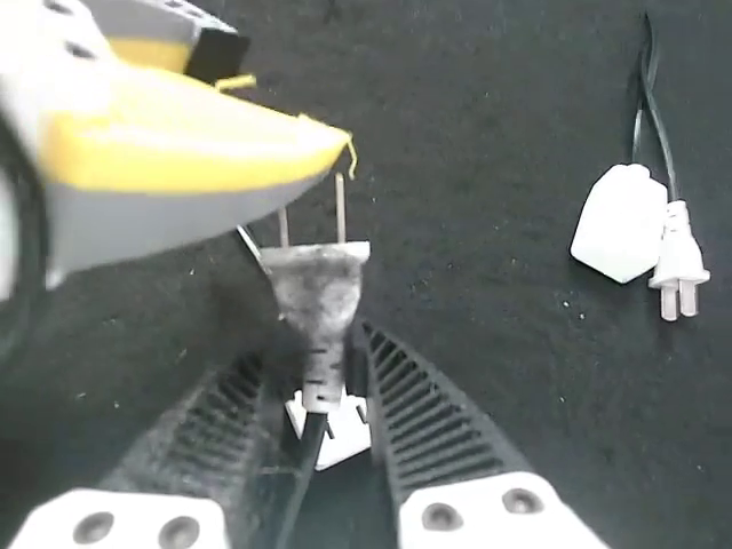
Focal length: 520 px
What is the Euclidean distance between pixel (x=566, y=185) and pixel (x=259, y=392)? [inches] 8.1 inches
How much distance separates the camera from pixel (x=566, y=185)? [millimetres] 252 millimetres
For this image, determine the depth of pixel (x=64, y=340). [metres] 0.188 metres
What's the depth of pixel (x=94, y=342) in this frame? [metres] 0.190 metres
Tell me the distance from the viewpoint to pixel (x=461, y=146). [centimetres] 25.0 centimetres
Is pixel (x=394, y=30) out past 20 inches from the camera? No
